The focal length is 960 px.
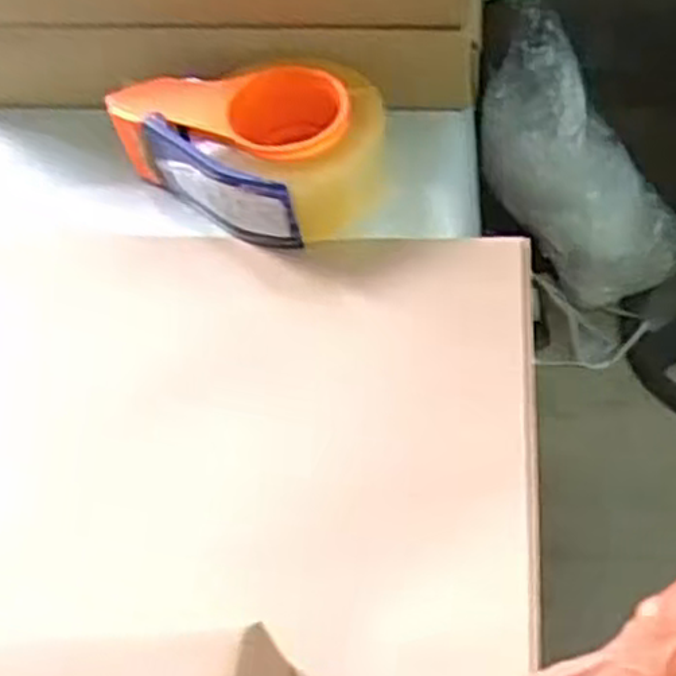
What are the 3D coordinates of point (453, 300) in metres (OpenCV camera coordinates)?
(0.073, -0.023, 0.602)

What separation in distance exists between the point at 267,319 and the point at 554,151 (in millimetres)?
957

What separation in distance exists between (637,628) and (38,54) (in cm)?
56.8

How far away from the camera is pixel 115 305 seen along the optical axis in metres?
0.64

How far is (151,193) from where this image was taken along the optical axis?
68.3cm

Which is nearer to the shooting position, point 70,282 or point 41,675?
point 41,675

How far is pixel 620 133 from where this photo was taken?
5.090ft

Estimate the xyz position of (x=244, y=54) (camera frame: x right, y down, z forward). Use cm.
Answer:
(-6.1, -19.4, 69.4)

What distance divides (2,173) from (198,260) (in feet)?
0.62

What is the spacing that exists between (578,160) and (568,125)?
0.190ft

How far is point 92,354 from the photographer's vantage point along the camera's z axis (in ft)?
2.07

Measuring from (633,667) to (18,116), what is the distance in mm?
595

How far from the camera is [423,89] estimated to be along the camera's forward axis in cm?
70.3

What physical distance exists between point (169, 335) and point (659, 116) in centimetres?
113.9

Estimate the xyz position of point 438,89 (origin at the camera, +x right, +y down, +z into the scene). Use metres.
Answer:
(0.074, -0.177, 0.702)

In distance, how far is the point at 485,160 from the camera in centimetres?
149.4

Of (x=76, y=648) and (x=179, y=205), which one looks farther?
(x=179, y=205)

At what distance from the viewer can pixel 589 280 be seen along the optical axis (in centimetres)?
161.9

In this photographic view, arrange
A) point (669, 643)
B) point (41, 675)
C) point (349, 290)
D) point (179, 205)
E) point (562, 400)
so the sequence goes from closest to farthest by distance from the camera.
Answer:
point (669, 643) → point (41, 675) → point (349, 290) → point (179, 205) → point (562, 400)

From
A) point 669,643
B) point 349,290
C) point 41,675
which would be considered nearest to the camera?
point 669,643

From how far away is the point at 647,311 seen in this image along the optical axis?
1.63 meters

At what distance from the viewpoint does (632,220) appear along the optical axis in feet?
5.07
